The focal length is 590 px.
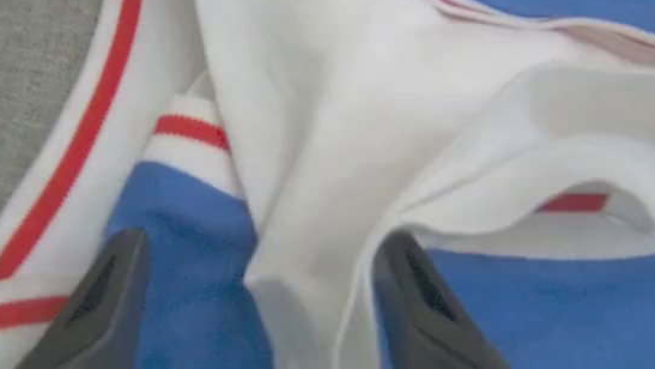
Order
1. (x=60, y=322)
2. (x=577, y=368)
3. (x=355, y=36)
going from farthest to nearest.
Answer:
(x=577, y=368) → (x=355, y=36) → (x=60, y=322)

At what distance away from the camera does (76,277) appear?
103mm

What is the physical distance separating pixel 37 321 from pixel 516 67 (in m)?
0.12

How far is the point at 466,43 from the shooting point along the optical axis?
0.467ft

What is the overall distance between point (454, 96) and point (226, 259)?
0.195 feet

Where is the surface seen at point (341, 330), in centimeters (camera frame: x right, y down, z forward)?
(0.2, 2.5, 10.1)

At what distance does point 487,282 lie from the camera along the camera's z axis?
0.470 feet

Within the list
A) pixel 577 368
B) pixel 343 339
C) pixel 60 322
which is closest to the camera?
pixel 60 322

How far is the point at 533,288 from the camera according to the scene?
14.9 cm

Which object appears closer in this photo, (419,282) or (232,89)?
(419,282)

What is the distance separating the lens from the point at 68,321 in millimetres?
80

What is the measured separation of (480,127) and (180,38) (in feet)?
0.22

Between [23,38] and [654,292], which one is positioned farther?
[654,292]

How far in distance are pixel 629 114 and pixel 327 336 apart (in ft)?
0.28

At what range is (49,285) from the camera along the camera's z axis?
99mm

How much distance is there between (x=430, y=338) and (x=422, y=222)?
3.6 centimetres

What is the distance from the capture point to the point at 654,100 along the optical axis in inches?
5.46

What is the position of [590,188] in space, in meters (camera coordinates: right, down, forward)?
(0.059, 0.001, 0.141)

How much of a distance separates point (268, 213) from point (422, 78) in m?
0.04

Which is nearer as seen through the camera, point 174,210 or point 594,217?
point 174,210

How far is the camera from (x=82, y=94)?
12.0 centimetres

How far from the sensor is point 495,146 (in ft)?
0.42

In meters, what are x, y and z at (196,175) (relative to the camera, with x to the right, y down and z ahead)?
(-0.026, -0.002, 0.115)
